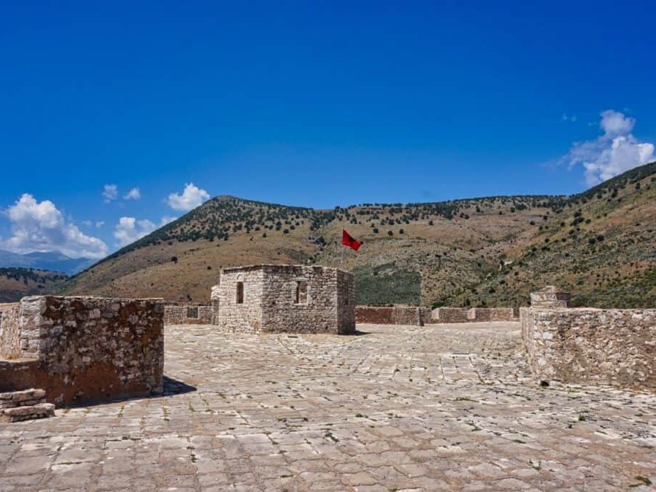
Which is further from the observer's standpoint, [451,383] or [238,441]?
[451,383]

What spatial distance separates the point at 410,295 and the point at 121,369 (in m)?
45.6

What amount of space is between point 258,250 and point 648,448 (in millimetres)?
72688

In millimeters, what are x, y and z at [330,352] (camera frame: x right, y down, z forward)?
(94, 3514, 16203)

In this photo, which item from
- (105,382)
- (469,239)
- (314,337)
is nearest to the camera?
(105,382)

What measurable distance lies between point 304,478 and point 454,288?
51.4 m

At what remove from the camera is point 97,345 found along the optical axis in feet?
26.8

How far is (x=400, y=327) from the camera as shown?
89.4 ft

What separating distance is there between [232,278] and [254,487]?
19208mm

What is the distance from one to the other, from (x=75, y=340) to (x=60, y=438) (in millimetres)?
2514

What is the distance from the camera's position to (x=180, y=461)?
195 inches

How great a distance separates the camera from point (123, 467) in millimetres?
4762

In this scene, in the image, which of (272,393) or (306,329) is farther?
(306,329)

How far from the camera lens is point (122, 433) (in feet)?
19.5

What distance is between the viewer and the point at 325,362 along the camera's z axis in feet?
45.4

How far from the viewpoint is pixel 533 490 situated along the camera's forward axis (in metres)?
4.35

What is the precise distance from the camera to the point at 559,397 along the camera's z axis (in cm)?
850

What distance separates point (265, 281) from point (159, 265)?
2450 inches

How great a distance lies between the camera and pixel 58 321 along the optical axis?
7.66m

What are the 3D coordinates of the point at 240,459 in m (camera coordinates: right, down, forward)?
(-0.90, 2.21, 5.06)

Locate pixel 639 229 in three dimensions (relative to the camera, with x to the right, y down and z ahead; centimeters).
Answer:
(2821, -152, 4465)

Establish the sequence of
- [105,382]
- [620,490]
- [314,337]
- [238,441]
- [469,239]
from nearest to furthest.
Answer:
[620,490] < [238,441] < [105,382] < [314,337] < [469,239]

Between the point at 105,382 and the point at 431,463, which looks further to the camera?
the point at 105,382
